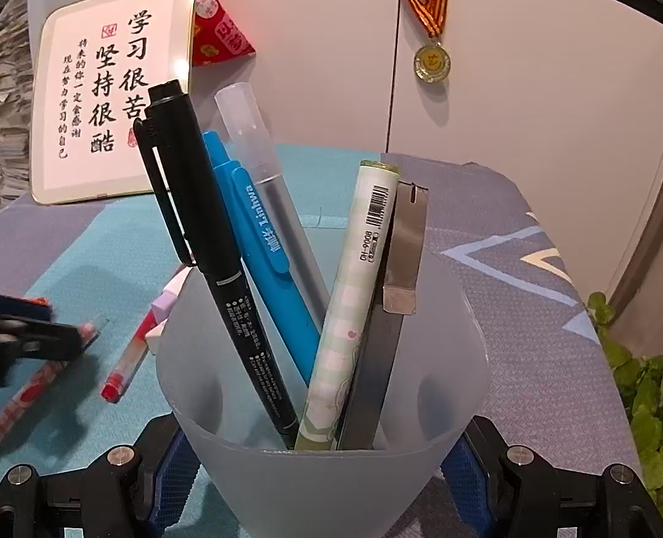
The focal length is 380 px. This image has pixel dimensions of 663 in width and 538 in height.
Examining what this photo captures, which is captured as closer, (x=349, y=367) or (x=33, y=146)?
(x=349, y=367)

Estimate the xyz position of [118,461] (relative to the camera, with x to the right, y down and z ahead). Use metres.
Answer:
(-0.048, 0.043, 0.067)

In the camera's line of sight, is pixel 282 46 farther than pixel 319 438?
Yes

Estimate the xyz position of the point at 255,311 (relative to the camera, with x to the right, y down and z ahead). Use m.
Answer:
(-0.019, 0.010, 0.092)

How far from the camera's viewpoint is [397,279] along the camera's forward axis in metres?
0.09

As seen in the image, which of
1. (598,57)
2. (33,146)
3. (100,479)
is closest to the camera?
(100,479)

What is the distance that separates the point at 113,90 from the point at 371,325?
1.219 feet

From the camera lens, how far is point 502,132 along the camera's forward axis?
54.7cm

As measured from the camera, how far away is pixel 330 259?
11.3 cm

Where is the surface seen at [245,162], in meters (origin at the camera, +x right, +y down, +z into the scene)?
(-0.022, -0.028, 0.092)

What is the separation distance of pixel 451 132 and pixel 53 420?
2.049 feet

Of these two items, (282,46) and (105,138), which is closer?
(105,138)

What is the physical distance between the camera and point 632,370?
385mm

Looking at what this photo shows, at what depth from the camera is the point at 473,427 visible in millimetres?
88

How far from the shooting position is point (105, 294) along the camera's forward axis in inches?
8.65

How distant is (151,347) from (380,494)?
0.500 ft

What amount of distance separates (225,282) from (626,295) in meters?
0.89

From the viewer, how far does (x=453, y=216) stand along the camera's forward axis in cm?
32.1

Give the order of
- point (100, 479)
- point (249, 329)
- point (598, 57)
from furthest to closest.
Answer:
point (598, 57)
point (249, 329)
point (100, 479)

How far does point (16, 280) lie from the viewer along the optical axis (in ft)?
0.73

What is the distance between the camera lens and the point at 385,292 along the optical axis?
8.9 centimetres

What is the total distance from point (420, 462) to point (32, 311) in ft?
0.68

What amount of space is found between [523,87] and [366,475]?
2.026ft
